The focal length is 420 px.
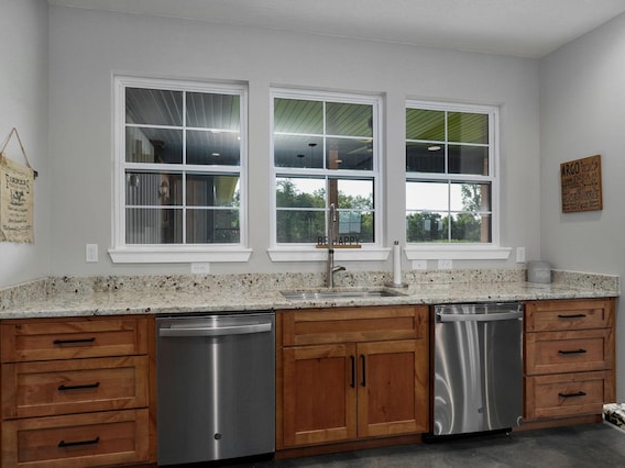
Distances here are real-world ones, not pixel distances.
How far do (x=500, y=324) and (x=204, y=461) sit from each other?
193 cm

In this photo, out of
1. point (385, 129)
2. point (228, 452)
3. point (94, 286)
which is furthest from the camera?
point (385, 129)

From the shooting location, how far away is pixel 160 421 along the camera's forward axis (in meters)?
2.18

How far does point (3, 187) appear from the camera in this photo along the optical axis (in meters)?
2.04

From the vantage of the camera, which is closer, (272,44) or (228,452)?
(228,452)

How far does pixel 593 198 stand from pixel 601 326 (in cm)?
89

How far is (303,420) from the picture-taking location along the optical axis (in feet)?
7.83

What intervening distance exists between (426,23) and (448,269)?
1.82 m

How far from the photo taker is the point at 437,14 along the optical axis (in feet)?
9.36

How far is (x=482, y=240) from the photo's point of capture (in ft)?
11.7

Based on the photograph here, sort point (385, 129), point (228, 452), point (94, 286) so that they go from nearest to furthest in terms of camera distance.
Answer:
1. point (228, 452)
2. point (94, 286)
3. point (385, 129)

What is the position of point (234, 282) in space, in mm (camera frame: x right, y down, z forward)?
(-539, 339, 2888)

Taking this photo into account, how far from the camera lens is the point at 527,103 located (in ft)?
11.6

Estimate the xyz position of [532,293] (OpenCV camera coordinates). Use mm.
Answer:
(1424, 389, 2752)

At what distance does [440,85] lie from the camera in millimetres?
3344

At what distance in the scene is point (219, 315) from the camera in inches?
89.1

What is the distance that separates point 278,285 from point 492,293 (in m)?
1.42

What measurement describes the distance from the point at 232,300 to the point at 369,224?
53.7 inches

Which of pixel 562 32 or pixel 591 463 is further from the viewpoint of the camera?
pixel 562 32

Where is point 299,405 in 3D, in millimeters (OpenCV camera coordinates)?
(-73, 980, 2382)

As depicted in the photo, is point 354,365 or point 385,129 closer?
point 354,365

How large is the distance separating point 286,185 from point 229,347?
1.35 m

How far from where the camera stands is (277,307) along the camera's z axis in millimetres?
2344
